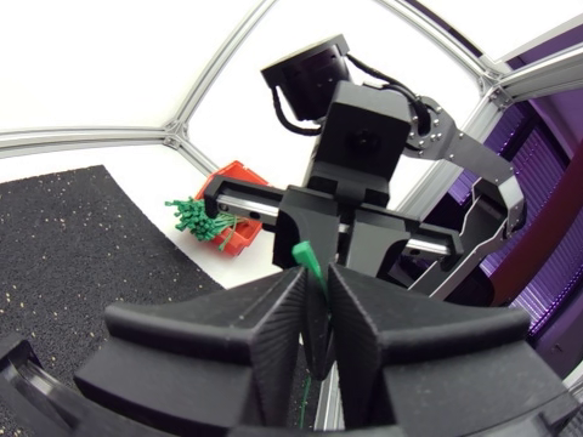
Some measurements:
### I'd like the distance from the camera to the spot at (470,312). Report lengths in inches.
1.6 inches

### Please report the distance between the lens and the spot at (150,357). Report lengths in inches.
1.4 inches

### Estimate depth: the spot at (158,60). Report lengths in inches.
21.9 inches

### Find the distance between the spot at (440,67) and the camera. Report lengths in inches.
24.3 inches

